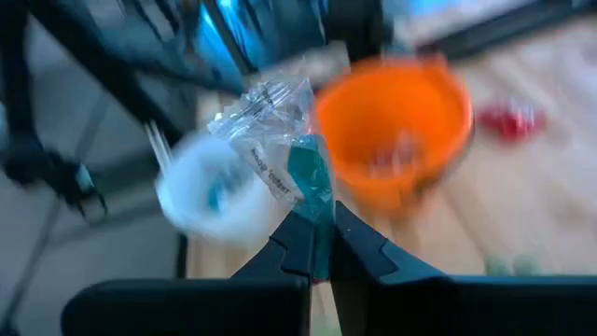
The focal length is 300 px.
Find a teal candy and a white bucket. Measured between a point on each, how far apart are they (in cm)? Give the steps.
Teal candy: pixel (308, 164), depth ≈ 9.5 cm
White bucket: pixel (235, 223), depth ≈ 35.9 cm
Difference in the image plane ≈ 10.2 cm
Depth difference = 35.9 - 9.5 = 26.4 cm
Total distance = √(difference in the image plane² + depth difference²) = √(10.2² + 26.4²) = 28.3 cm
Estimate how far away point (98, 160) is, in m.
2.146
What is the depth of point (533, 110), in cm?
40.6
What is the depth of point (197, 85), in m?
0.459
